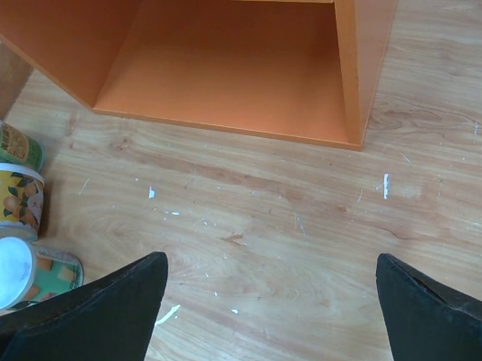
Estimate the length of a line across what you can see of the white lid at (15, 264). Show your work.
Real span ≈ 6.1 cm
Endpoints: (15, 238), (15, 302)
Span in pixels = 302 - 238 = 64 px
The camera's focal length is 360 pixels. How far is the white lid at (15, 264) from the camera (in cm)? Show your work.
Depth = focal length * real span / span in pixels = 360 * 6.1 / 64 = 34.3 cm
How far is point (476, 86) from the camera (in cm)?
35.2
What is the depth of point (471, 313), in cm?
8.3
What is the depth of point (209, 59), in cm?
42.3
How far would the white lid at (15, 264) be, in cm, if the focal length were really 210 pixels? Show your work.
Depth = focal length * real span / span in pixels = 210 * 6.1 / 64 = 20.0 cm
